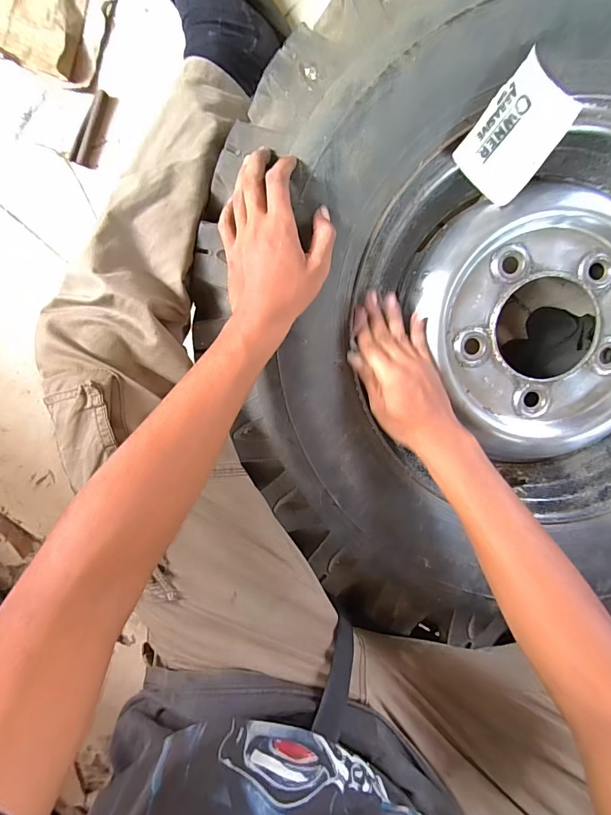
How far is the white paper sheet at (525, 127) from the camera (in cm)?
39.4
